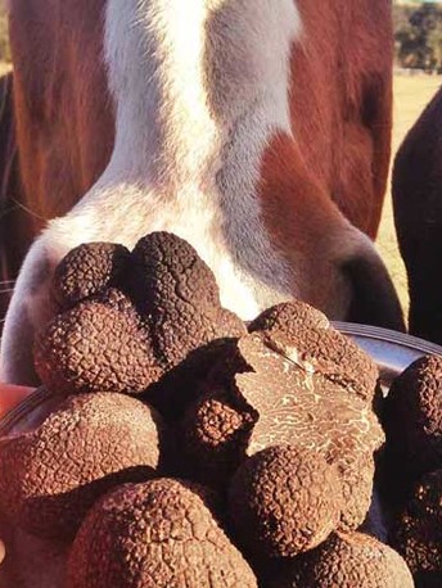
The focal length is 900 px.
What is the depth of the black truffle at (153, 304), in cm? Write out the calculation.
Opposite edges: (38, 333), (245, 332)
True size ≈ 6.2 cm
Apparent size = √((245 − 38)² + (333 − 332)²) = 207 px
Depth = focal length × true size ÷ apparent size = 900 × 6.2 ÷ 207 = 27.0 cm
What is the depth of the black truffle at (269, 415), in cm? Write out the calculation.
Opposite edges: (284, 304), (284, 511)
True size ≈ 5.8 cm
Apparent size = 511 − 304 = 207 px
Depth = focal length × true size ÷ apparent size = 900 × 5.8 ÷ 207 = 25.2 cm
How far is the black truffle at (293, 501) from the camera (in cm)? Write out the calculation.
Opposite edges: (227, 503), (345, 503)
True size ≈ 2.9 cm
Apparent size = 345 − 227 = 118 px
Depth = focal length × true size ÷ apparent size = 900 × 2.9 ÷ 118 = 22.1 cm
